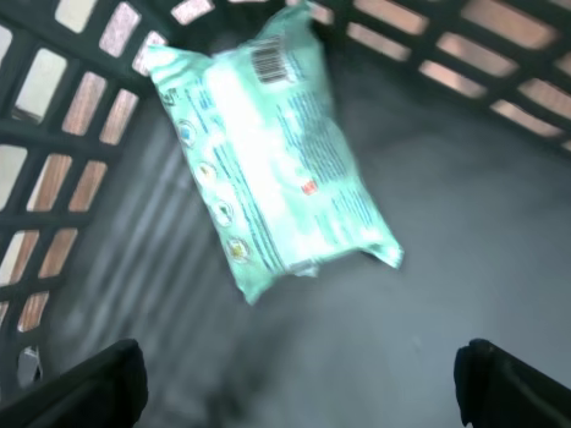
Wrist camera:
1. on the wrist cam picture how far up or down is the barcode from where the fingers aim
up 57 mm
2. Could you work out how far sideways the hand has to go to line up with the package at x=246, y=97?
left 23 mm
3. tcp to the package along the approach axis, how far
~97 mm
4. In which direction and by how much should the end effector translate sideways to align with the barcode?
left 14 mm
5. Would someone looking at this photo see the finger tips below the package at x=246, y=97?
yes
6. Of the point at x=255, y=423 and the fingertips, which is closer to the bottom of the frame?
the point at x=255, y=423
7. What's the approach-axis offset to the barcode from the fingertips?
~104 mm
